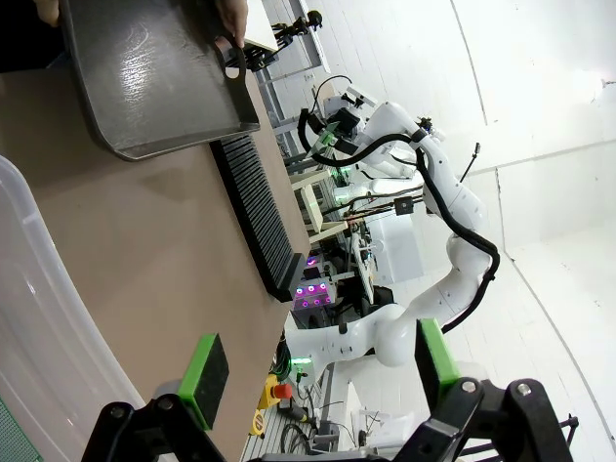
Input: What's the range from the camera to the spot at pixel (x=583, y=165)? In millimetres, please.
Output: about 3927 millimetres
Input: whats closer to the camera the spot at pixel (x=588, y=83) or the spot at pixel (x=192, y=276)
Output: the spot at pixel (x=192, y=276)
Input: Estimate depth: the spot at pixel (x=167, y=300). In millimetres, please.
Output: about 429 millimetres
